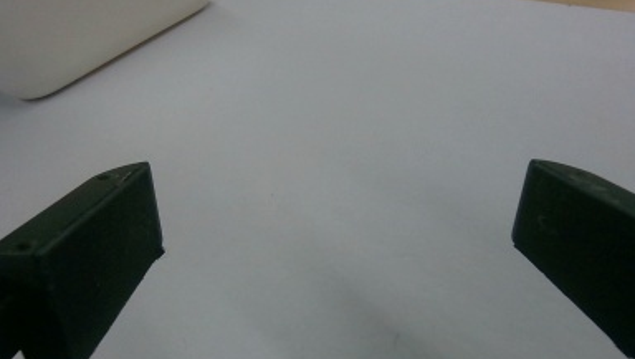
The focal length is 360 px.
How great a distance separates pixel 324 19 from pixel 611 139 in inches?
10.36

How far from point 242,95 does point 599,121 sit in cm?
24.1

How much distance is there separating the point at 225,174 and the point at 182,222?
4.0cm

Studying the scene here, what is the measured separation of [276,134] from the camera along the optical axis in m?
0.25

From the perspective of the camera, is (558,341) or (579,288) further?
(558,341)

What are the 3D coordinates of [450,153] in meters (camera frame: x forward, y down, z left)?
(0.214, -0.016, -0.079)

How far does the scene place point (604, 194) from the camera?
0.236 ft

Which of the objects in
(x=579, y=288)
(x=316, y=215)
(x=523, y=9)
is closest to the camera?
(x=579, y=288)

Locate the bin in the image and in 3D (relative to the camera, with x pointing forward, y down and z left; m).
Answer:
(68, 32), at (0.307, -0.129, 0.218)

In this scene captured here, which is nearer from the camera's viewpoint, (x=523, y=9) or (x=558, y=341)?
(x=558, y=341)

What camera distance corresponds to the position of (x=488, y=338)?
143mm

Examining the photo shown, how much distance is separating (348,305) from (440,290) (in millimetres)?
41

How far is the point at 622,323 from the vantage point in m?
0.07

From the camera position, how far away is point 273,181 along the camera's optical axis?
0.22 meters

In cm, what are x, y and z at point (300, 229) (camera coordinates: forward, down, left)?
(19.0, 2.6, 0.9)

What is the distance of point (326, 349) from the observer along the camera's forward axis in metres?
0.15

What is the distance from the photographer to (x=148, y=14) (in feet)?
1.18

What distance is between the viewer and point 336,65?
0.980 feet
